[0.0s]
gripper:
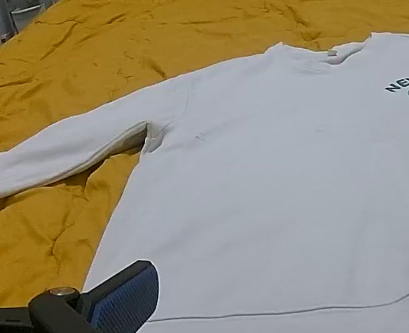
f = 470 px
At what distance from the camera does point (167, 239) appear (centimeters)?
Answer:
36.1
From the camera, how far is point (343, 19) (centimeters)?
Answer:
85.4
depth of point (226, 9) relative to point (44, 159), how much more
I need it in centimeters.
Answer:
56.1
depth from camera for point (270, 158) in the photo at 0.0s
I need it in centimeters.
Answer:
45.8
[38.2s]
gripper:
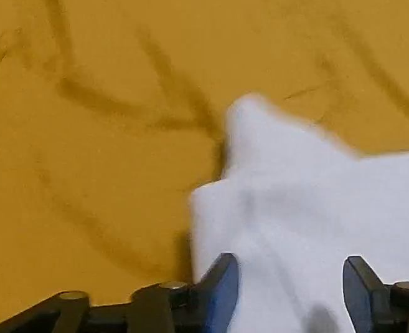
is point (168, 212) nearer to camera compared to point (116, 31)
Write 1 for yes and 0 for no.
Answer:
1
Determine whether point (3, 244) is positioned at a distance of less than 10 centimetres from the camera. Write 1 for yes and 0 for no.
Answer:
0
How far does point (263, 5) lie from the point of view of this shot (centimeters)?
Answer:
37.3
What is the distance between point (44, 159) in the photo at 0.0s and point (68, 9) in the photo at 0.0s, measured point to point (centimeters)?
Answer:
85.1
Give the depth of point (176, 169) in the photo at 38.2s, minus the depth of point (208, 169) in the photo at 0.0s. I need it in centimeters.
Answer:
-21.9
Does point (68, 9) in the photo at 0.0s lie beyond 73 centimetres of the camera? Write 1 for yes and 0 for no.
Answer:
1
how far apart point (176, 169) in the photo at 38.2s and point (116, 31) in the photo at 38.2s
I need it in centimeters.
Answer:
10.5
